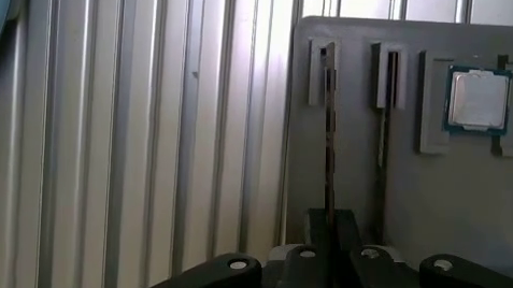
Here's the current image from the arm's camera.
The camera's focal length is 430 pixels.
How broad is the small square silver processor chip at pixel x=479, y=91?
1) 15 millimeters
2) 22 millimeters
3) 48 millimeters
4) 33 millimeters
4) 33 millimeters

